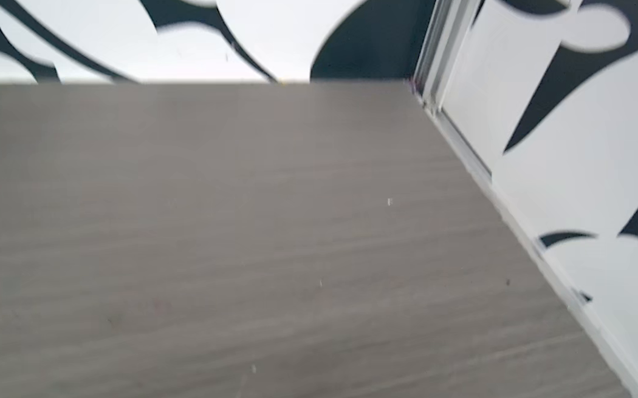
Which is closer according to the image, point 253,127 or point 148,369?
point 148,369

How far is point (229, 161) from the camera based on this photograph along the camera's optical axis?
1.147ft

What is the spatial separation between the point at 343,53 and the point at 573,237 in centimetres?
30.7

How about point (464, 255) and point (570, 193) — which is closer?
point (464, 255)

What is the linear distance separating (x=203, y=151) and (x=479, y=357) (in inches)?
10.23

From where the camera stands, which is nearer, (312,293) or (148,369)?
(148,369)

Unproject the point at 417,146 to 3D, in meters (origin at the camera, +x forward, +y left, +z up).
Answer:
(0.403, -0.095, 0.046)

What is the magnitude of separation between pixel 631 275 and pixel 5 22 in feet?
1.867

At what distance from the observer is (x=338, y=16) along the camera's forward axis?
467 millimetres

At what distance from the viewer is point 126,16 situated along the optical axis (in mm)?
414

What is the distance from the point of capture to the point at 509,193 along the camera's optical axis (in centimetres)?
42.3

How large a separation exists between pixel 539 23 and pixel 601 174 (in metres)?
0.147

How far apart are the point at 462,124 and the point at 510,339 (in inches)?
11.38

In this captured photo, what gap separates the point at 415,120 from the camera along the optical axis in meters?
0.436

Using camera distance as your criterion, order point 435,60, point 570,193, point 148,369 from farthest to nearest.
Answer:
point 435,60
point 570,193
point 148,369

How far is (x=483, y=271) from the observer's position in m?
0.301

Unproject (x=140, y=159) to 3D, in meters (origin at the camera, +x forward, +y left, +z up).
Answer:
(0.336, 0.143, 0.028)

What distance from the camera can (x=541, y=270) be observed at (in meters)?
0.308

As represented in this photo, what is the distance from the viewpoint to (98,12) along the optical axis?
405 mm

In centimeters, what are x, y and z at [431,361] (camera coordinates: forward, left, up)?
(24.2, -6.9, -9.4)

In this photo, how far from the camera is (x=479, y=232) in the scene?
0.330m

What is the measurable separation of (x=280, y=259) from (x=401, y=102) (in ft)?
0.829

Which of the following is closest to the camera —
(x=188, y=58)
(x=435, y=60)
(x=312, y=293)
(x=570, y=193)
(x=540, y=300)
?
(x=312, y=293)
